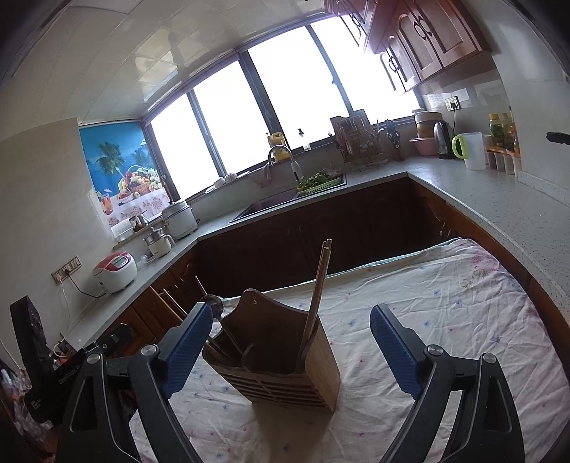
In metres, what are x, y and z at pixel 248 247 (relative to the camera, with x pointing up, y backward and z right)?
(-0.020, -1.417, -0.266)

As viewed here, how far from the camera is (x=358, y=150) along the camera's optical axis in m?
1.337

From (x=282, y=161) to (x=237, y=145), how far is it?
583mm

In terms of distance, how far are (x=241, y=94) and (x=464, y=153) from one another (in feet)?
6.033

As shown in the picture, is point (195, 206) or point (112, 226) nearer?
point (112, 226)

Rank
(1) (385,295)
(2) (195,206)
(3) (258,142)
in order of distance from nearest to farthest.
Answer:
(1) (385,295)
(3) (258,142)
(2) (195,206)

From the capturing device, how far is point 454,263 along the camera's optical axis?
0.371 meters

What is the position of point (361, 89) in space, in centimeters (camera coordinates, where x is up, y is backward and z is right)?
(129.0, -142.0, 59.6)

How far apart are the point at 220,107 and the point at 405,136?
65.29 inches

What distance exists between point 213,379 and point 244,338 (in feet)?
0.578

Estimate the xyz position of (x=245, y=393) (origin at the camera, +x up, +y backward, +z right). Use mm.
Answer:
(-225, -271, -66)

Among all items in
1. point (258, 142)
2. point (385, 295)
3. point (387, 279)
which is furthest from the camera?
point (258, 142)

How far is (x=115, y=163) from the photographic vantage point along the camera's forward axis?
4.847 ft

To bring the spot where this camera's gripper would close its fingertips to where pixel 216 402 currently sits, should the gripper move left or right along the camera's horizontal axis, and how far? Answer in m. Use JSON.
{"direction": "left", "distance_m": 0.131}

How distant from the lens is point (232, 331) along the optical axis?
0.283 m

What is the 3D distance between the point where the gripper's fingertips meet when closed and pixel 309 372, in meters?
0.108

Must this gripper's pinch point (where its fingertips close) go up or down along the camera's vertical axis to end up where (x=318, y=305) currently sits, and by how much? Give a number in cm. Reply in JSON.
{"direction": "down", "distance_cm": 2.3}

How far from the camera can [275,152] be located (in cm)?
161.6

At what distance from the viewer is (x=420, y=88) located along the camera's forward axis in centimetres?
120.9

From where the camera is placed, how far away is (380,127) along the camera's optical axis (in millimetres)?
1292

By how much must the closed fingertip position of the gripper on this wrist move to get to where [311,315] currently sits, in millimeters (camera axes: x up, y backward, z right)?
(-35, -82, 21)

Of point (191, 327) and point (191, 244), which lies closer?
point (191, 327)

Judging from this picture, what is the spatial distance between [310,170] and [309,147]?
0.652 ft

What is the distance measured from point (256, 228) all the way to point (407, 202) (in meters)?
0.903

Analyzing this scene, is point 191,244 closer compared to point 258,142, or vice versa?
point 191,244

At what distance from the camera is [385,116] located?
1467 mm

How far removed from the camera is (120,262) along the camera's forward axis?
40.62 inches
